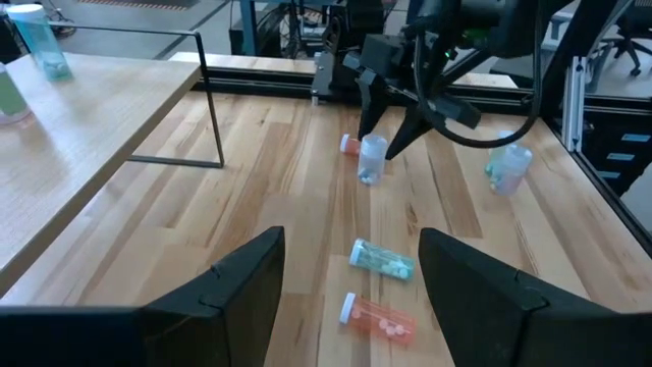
Is the white cap at column 347, row 306 more than 0.09 m from the gripper's fingertips in a straight line?

Yep.

If the goal is alignment with the orange bottle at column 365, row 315, is the correct sideways move for the gripper right or left?

right

